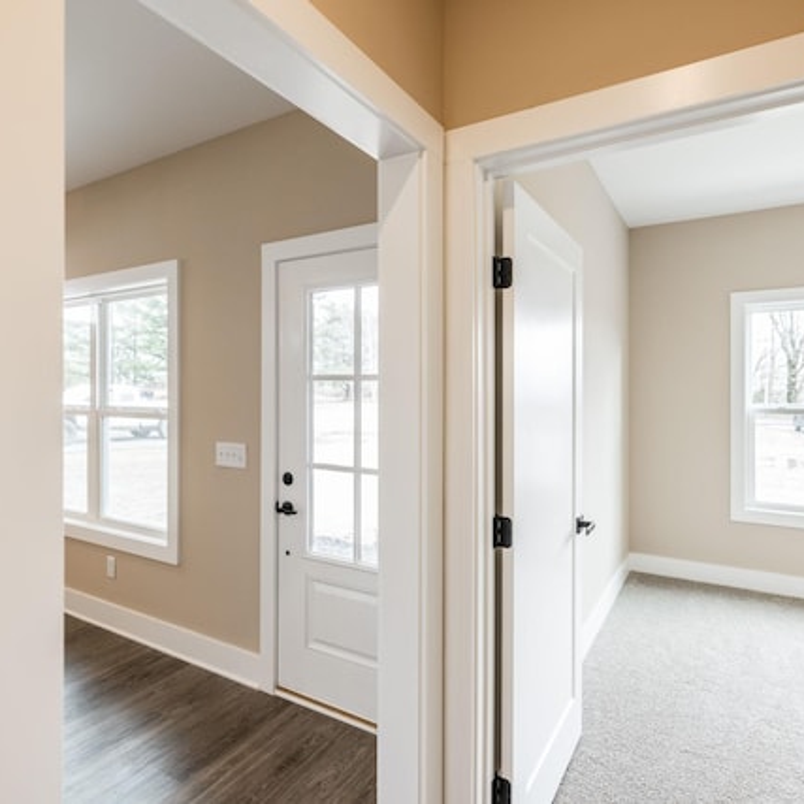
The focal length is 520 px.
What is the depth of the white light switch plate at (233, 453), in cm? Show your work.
Endpoints: (214, 455), (247, 455)
True size ≈ 16.5 cm
Size in the image = 247 − 214 = 33 px
Distance = focal length × true size / size in the image = 520 × 16.5 / 33 = 260.0 cm
